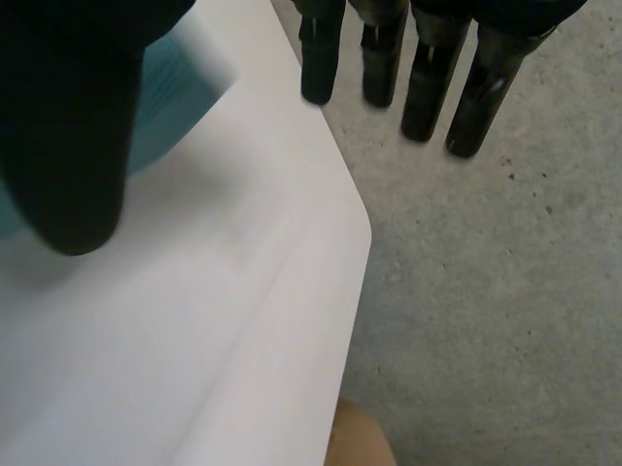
Please compute the straight-line distance between pixel 501,214 and pixel 362,245.
A) 21.1 centimeters
B) 11.2 centimeters
A)
Compute the depth of pixel 604,242 in camera coordinates.
A) 27.1 centimeters
B) 53.6 centimeters
B)
Could you estimate how far pixel 509,258 is from the camera?
A) 151.5 centimeters
B) 94.0 centimeters
C) 58.3 centimeters
C)
Determine whether pixel 362,245 or pixel 410,243 is closer to the camera.
A) pixel 362,245
B) pixel 410,243
A)
